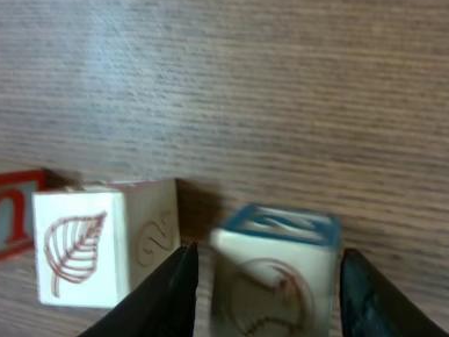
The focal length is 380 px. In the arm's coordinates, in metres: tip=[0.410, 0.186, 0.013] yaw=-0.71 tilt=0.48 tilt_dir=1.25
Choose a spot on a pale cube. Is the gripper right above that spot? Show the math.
Pale cube: at (276, 244)
Spot straight below the gripper: (268, 266)
Error right in the picture ~ 0.006 m
Error up in the picture ~ 0.010 m
Picture right, in the arm's axes = (cos(yaw), sin(yaw)) = (cos(-0.71), sin(-0.71)) = (0.758, -0.652)
Picture up, in the arm's axes = (-sin(yaw), cos(yaw)) = (0.652, 0.758)
Move = error right * picture right + error up * picture up = 0.006 * (0.758, -0.652) + 0.010 * (0.652, 0.758) = (0.011, 0.004) m
Target = tip + move = (0.410, 0.186) + (0.011, 0.004) = (0.421, 0.190) m
Distance to move = sqrt(0.011**2 + 0.004**2) = 0.012 m
Lined up (within 0.02 m)? 0.012 < 0.02, so yes
